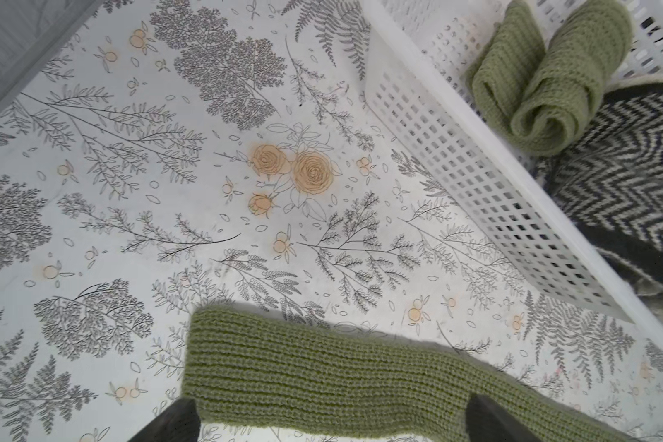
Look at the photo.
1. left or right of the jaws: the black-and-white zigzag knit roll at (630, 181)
right
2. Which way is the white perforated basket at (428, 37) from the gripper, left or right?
right
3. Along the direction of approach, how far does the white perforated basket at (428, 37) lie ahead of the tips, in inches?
12.5 inches
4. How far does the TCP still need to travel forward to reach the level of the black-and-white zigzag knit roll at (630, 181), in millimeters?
166 millimeters
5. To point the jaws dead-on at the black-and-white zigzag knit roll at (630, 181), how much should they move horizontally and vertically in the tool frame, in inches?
9.8 inches to the right and 1.2 inches up
